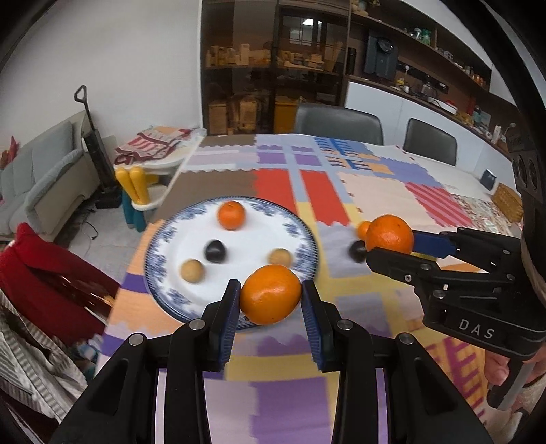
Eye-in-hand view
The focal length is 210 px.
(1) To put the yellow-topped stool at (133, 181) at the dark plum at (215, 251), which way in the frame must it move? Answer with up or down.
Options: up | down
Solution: down
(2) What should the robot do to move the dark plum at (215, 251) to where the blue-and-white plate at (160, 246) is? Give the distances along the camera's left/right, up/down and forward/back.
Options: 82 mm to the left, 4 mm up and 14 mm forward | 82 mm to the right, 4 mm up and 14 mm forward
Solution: 82 mm to the left, 4 mm up and 14 mm forward
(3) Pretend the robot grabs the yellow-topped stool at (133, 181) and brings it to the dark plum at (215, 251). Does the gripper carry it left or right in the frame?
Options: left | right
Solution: right
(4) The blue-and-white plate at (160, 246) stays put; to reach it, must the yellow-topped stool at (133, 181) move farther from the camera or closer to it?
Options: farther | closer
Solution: closer
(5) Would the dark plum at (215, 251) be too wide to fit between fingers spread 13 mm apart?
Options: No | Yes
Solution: Yes
